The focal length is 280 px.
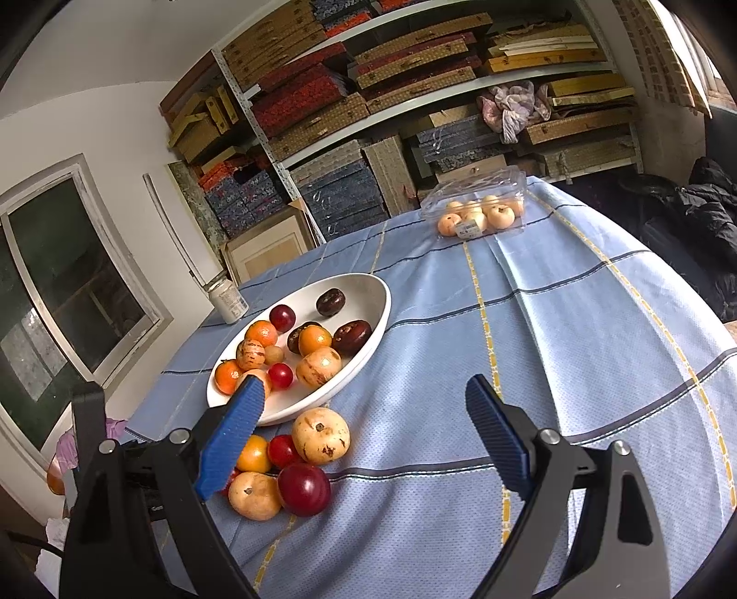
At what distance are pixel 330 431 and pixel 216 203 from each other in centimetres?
184.6

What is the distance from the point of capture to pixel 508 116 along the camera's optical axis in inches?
34.45

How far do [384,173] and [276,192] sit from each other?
63.1 cm

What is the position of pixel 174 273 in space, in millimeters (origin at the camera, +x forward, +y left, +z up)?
(1356, 1086, 174)

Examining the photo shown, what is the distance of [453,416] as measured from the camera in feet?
0.625

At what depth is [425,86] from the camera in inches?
37.84

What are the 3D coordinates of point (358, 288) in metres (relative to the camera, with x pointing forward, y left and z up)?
(0.379, 0.008, 0.020)

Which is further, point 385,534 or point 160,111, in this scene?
point 160,111

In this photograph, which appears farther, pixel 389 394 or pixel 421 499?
pixel 389 394

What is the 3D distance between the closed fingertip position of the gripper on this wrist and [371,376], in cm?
13.6

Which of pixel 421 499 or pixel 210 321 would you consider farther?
pixel 210 321

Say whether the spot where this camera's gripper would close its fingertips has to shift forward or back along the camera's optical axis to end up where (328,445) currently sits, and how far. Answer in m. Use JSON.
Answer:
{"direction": "forward", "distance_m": 0.058}

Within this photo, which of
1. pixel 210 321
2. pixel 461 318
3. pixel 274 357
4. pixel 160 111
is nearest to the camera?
pixel 461 318

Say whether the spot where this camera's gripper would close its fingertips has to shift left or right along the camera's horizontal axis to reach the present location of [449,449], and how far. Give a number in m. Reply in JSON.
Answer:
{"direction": "right", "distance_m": 0.057}

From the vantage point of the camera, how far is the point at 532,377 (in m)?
0.181

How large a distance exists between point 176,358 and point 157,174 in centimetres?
141.4

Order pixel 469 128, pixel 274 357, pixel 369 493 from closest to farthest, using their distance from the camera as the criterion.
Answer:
pixel 369 493
pixel 274 357
pixel 469 128

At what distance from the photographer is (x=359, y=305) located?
365mm

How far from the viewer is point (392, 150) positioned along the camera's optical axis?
122.6 centimetres

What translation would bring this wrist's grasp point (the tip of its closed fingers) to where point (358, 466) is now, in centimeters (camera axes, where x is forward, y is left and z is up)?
(5.6, 0.5, -8.4)

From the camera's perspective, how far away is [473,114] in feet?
3.553

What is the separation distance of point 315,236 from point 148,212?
3.384 ft

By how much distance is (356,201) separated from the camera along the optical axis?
1.392 m

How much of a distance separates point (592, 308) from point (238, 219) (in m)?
1.832

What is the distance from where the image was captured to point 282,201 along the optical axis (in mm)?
1504

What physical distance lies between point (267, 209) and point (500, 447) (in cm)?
171.1

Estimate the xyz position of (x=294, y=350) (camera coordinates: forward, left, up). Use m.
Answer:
(0.332, 0.085, -0.057)
